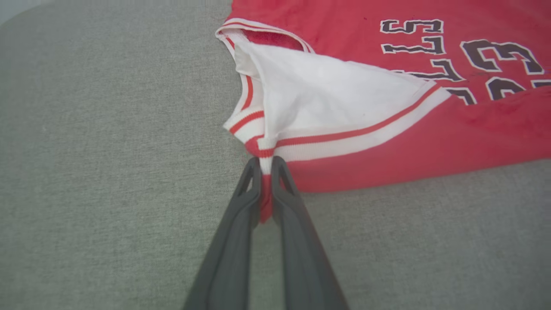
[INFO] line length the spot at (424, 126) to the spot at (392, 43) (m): 0.101
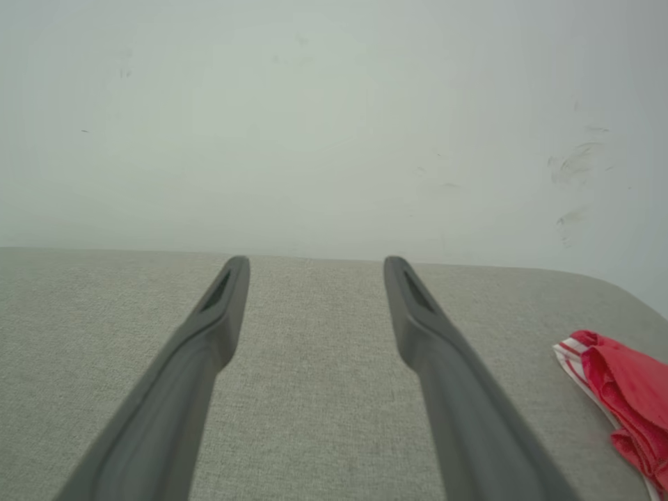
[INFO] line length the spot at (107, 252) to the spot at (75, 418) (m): 0.343
